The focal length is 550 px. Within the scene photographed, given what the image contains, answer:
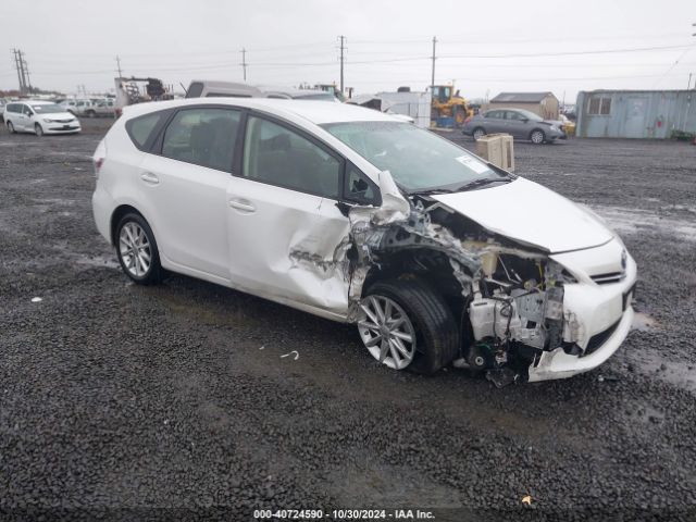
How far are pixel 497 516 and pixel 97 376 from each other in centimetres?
260

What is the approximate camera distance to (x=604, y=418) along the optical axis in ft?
10.5

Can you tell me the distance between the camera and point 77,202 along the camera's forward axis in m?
9.49

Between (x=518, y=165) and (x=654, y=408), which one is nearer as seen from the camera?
(x=654, y=408)

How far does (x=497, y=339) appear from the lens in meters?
3.29

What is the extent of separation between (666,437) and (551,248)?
118cm

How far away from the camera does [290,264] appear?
3.90m

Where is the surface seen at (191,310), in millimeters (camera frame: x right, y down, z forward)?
(-1322, 419, 4703)

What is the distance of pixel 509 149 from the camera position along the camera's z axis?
821 centimetres

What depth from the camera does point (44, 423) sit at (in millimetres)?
3102

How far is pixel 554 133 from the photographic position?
76.3 feet

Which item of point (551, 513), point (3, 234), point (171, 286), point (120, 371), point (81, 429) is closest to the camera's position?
point (551, 513)

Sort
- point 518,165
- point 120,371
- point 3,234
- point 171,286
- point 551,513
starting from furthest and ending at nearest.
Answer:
point 518,165 → point 3,234 → point 171,286 → point 120,371 → point 551,513

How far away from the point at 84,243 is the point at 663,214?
27.6 ft

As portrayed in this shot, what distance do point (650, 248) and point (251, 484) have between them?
19.4ft

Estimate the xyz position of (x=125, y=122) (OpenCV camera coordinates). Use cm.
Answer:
(-207, -129, 517)

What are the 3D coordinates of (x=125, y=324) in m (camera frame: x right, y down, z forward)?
(-1.78, 0.51, 4.43)

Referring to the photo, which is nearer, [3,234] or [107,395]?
[107,395]

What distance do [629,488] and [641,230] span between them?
589 cm

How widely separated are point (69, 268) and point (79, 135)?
22.8 m

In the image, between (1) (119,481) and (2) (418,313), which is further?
(2) (418,313)

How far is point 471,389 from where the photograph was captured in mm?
3471

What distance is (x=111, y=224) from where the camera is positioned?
518 centimetres
